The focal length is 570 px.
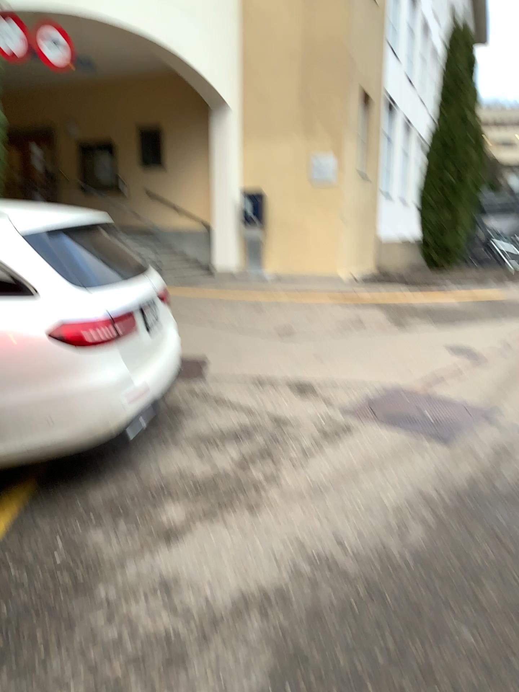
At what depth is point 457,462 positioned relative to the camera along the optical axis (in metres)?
3.36

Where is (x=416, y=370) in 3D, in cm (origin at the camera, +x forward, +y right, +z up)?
(471, 129, -26)

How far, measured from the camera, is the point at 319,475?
316 centimetres

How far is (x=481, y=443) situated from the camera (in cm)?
363

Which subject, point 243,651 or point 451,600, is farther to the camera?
point 451,600

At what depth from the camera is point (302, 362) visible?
193 inches

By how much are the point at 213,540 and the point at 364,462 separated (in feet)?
3.85

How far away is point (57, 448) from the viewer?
2.62 m

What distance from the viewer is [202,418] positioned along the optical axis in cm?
384

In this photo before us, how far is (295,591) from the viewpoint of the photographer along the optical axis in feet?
7.18

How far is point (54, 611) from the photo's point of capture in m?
2.06

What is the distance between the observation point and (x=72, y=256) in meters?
2.73

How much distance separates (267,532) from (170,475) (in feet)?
2.41

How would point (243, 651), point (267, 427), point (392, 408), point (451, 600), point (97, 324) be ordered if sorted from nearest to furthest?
point (243, 651) < point (451, 600) < point (97, 324) < point (267, 427) < point (392, 408)

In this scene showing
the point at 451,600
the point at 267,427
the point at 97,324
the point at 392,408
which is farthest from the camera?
the point at 392,408

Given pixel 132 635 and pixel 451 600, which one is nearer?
pixel 132 635

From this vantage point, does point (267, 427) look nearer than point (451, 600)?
No

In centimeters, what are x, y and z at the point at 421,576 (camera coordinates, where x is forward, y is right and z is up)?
(227, 65, -94)

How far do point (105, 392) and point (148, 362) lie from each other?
0.46m

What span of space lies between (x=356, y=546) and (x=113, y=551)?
1.04m

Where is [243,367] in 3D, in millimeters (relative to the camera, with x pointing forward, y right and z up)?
(4801, -126, -245)

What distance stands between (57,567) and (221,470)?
3.47 feet

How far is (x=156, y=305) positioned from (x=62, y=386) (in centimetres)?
100
